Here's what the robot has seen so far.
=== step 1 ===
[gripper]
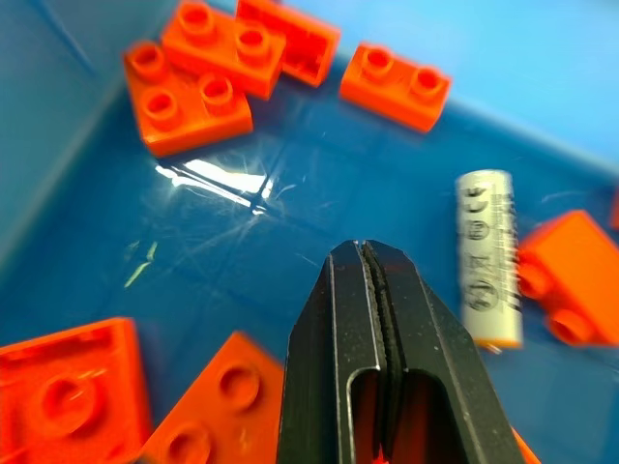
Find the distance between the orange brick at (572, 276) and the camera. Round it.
10 centimetres
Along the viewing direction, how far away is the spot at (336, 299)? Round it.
7 centimetres
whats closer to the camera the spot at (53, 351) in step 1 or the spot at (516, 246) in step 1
The spot at (53, 351) in step 1
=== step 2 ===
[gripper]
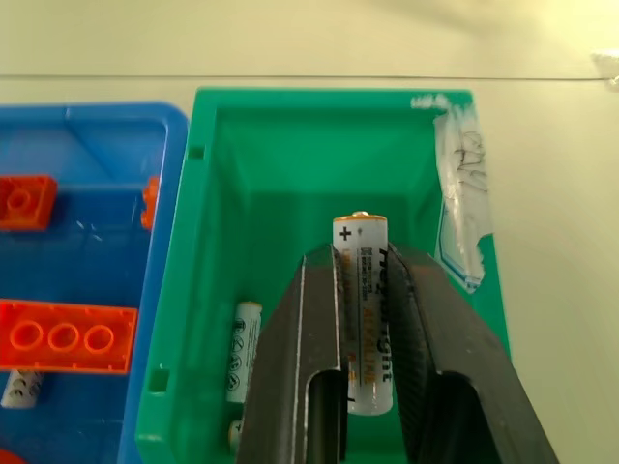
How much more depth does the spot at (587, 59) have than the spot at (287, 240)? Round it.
7 centimetres
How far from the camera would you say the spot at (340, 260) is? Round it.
9 centimetres
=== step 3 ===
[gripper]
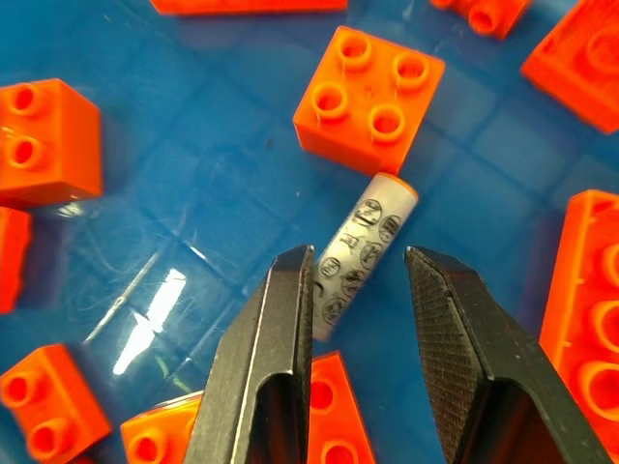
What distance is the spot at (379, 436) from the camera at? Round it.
11 centimetres
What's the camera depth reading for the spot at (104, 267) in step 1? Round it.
11 centimetres
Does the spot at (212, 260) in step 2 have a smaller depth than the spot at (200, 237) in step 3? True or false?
False
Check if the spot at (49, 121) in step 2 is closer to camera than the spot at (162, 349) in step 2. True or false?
False
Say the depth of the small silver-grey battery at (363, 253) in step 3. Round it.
11 centimetres
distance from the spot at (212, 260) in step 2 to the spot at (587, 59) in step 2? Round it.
30 centimetres
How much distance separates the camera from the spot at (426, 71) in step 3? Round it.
11 centimetres
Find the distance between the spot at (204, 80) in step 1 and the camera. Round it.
11 centimetres
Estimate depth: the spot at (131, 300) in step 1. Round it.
11 centimetres
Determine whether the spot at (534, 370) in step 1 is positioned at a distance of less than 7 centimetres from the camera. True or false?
False
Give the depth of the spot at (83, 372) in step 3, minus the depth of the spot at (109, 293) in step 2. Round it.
-8 centimetres
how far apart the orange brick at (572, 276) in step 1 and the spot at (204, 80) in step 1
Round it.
12 centimetres
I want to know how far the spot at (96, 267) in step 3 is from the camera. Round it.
13 centimetres
